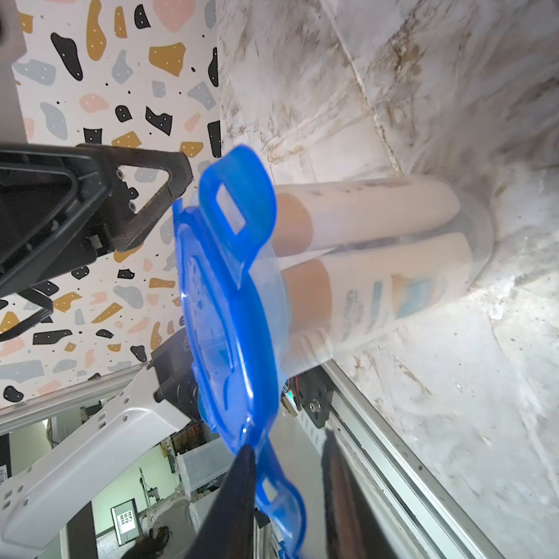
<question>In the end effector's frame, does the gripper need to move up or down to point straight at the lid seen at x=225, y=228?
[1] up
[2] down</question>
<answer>1</answer>
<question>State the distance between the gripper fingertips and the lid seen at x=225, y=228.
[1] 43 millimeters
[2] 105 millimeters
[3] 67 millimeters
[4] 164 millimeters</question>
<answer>3</answer>
